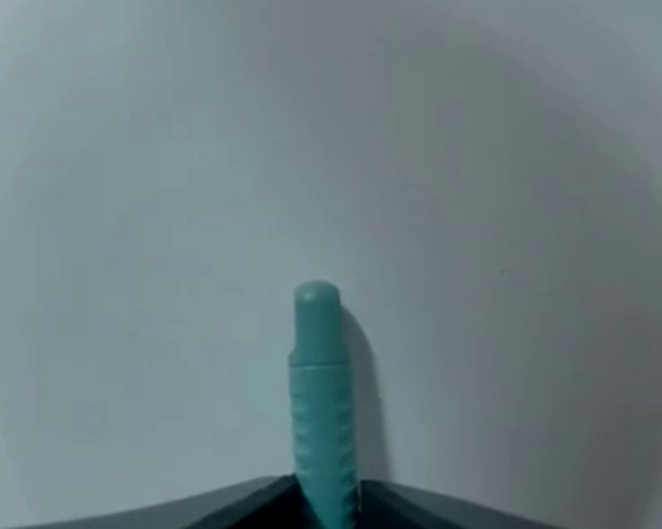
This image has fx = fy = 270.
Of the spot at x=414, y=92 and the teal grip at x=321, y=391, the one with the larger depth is the spot at x=414, y=92.
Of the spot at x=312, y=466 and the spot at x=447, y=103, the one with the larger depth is the spot at x=447, y=103.
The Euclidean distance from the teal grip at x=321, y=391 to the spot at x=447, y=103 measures 127mm.
